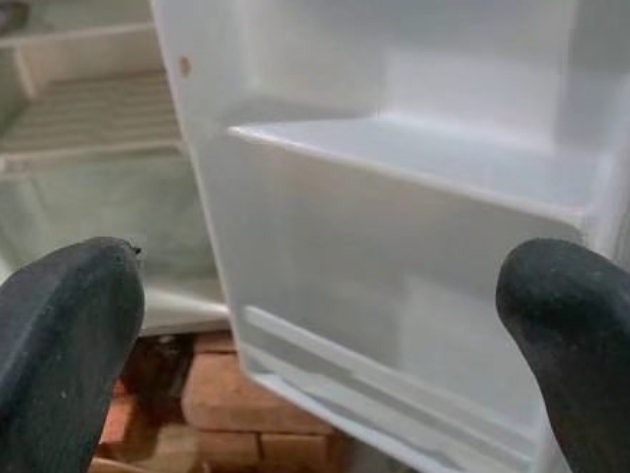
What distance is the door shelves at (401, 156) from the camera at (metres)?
0.440 m
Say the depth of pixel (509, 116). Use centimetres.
42.1 cm
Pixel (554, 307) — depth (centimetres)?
8.8 cm
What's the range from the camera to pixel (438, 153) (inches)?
17.1 in
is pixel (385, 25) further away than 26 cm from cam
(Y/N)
Y
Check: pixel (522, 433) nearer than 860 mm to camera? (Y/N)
Y
